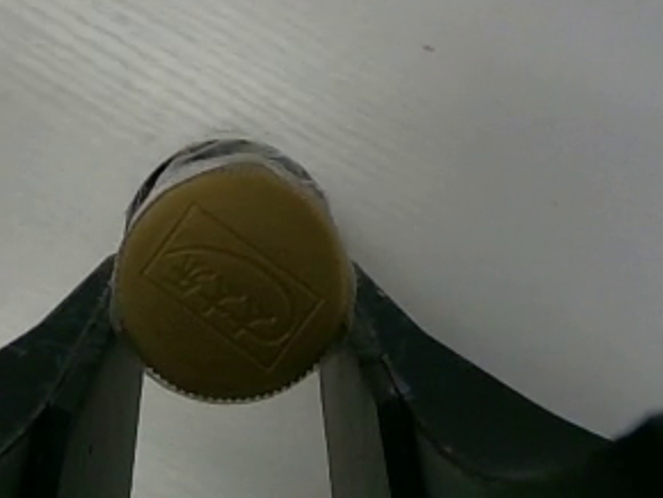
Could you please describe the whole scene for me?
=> A dark two-fingered gripper reaches in from the bottom of the view, with its fingers on either side of a round, brownish-yellow cap that has a raised design on top. The cap appears to sit on a clear container, and the surface beneath is pale and mostly bare.
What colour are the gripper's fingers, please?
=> The gripper's fingers are mostly black, with grey parts.
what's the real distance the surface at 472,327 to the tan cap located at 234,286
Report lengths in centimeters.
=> 16.7
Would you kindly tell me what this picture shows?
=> It shows a close view from above of a round cap with an embossed rectangular design, positioned between the two fingers of a gripper over a light surface.
